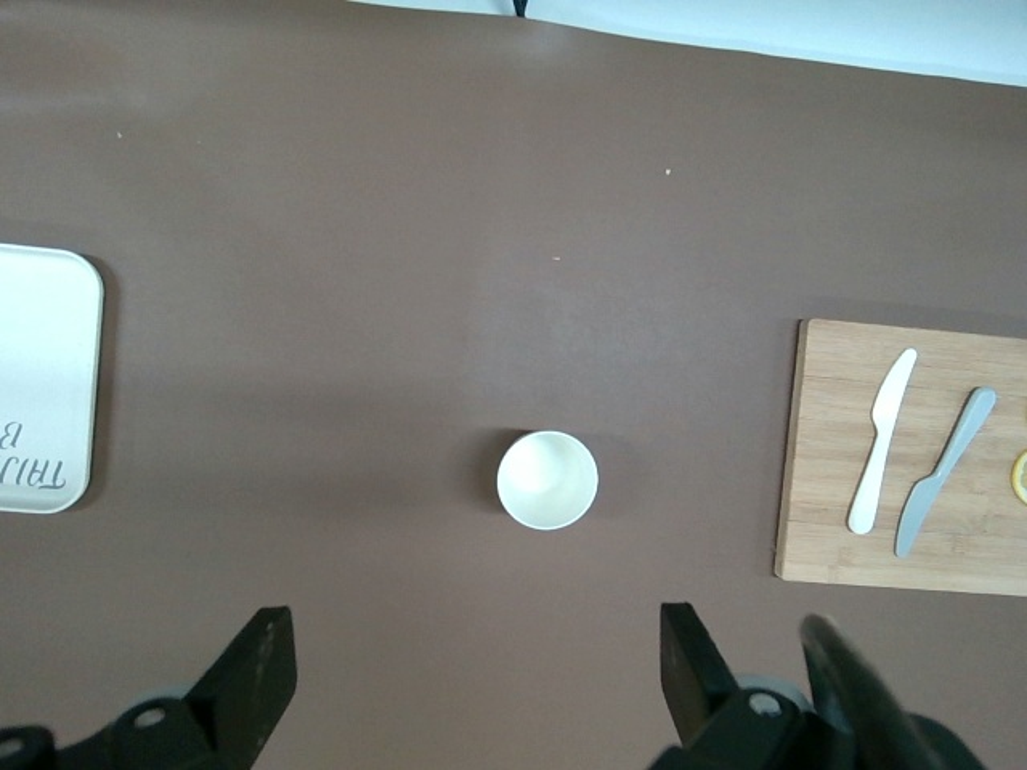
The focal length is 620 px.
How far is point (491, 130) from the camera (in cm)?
53.7
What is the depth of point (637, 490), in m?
0.558
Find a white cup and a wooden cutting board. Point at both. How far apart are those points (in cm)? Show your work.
White cup: at (548, 480), depth ~ 54.9 cm
Wooden cutting board: at (971, 544), depth ~ 56.4 cm
Difference across the image ~ 39.5 cm
Depth difference = 56.4 - 54.9 = 1.5 cm
Straight-line distance = sqrt(difference across the image**2 + depth difference**2) = sqrt(39.5**2 + 1.5**2) = 39.5 cm
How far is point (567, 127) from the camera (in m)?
0.541
